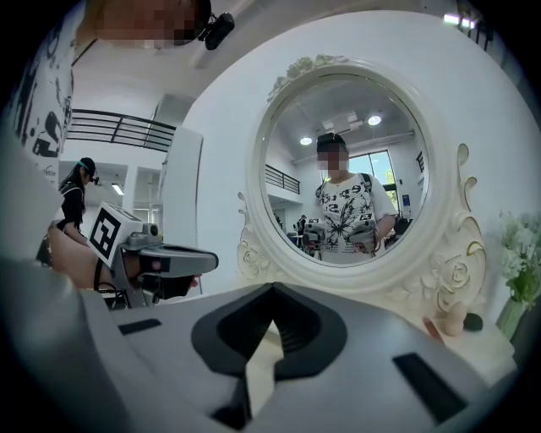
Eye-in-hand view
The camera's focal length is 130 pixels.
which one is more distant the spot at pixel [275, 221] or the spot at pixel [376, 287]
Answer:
The spot at pixel [275, 221].
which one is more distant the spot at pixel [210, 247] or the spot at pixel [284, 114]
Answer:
The spot at pixel [210, 247].
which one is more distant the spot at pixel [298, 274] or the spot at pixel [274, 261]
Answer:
The spot at pixel [274, 261].
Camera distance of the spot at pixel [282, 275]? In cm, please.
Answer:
32.9 centimetres.
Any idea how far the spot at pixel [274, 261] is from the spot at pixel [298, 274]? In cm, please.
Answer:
8.7 centimetres.
